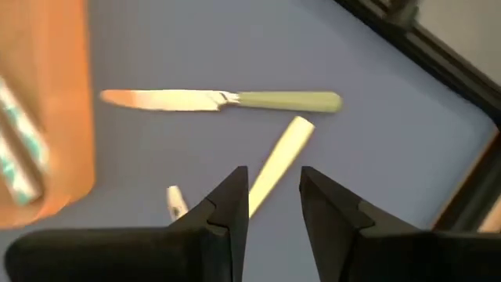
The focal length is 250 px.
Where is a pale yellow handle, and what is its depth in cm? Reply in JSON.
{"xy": [279, 164], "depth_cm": 22.6}
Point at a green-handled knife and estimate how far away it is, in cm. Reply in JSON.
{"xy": [227, 99], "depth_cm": 23.5}
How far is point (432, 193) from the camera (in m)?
0.23
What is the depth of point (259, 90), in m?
0.24
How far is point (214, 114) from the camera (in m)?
0.23
